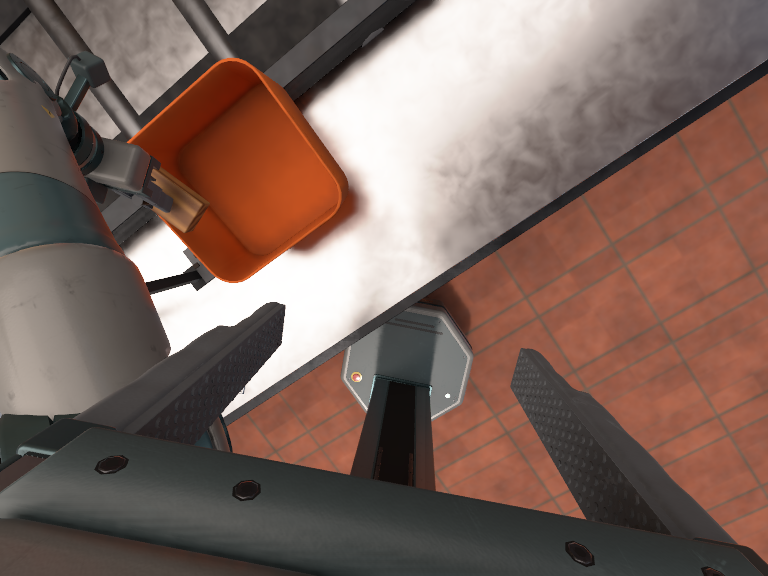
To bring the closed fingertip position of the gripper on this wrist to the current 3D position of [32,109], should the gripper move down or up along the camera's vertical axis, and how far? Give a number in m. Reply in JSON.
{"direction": "up", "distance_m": 0.169}

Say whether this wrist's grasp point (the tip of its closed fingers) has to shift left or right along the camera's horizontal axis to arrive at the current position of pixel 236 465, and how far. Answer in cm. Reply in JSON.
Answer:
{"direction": "left", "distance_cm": 3.6}

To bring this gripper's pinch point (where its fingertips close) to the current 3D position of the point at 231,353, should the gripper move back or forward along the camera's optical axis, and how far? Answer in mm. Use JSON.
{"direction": "back", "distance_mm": 66}

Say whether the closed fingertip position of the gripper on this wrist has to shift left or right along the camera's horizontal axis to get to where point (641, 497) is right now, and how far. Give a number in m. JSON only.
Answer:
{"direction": "right", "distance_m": 0.060}

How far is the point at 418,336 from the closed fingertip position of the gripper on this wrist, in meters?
1.384

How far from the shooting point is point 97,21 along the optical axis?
2.886ft

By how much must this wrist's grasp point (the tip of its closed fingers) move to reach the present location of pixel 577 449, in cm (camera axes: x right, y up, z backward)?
(6.0, -2.5, 7.5)

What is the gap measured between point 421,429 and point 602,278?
1112 millimetres

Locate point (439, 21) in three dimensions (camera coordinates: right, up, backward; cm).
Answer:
(12.1, 58.2, -81.5)

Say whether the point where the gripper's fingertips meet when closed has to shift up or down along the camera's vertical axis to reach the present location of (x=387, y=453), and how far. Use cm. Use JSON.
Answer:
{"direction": "down", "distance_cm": 46.1}

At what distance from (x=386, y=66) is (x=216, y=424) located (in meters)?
0.861

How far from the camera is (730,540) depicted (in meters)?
0.088

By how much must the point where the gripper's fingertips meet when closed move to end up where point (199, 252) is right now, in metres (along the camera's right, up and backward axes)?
(-0.359, 0.099, -0.503)

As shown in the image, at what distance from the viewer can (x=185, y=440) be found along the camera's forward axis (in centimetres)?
11.4

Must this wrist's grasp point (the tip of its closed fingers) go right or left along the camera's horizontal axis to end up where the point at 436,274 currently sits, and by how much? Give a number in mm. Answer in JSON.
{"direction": "right", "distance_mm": 121}

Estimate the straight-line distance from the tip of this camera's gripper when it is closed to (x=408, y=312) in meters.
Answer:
1.357

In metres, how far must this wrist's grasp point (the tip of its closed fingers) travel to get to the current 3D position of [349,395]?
1.816

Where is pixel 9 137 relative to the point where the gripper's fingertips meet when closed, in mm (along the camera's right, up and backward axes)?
(-262, 134, -47)

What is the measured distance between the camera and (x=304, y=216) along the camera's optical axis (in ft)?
2.856

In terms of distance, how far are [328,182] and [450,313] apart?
3.541 ft
